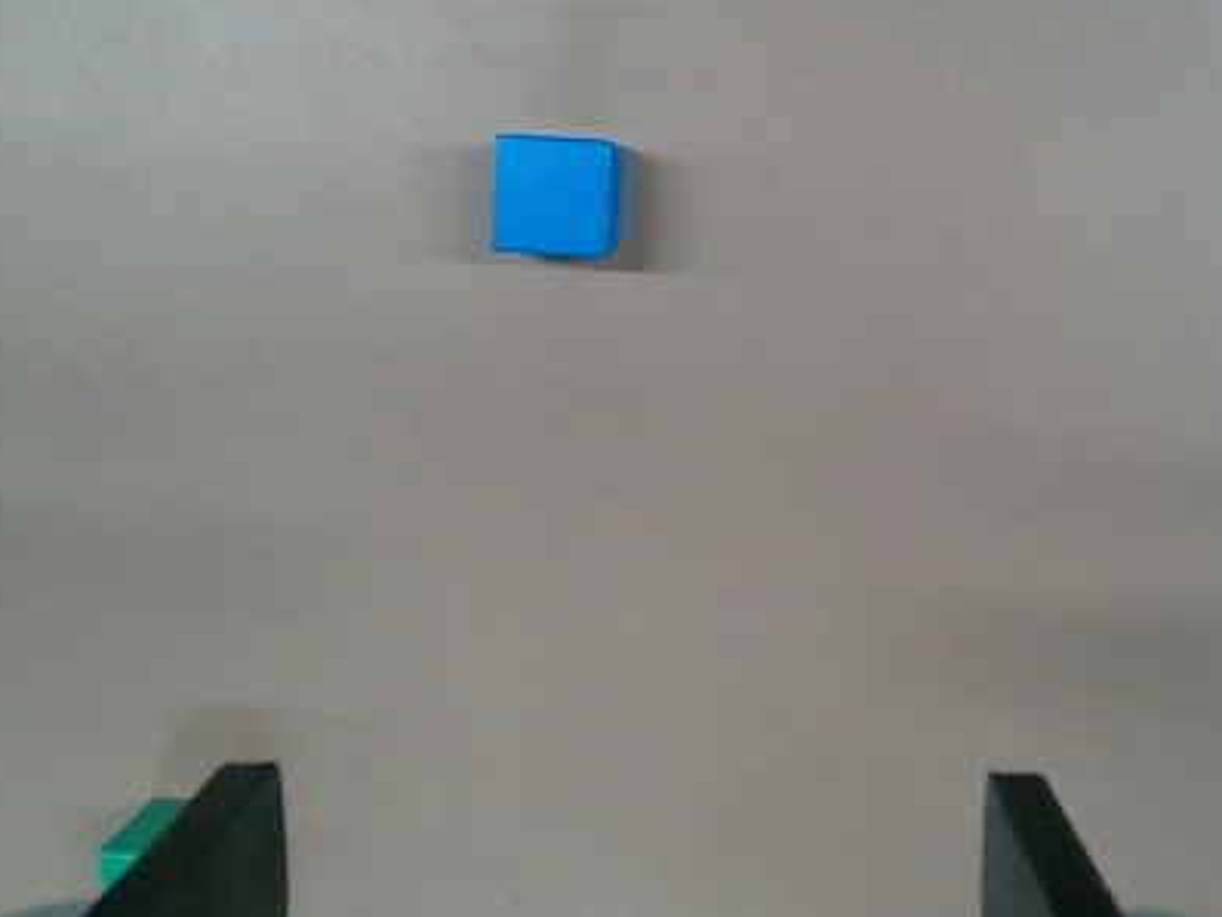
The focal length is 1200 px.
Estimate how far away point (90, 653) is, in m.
0.588
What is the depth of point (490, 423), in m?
0.560
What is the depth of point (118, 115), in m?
0.547
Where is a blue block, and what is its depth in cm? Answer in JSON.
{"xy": [555, 186], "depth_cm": 49.0}
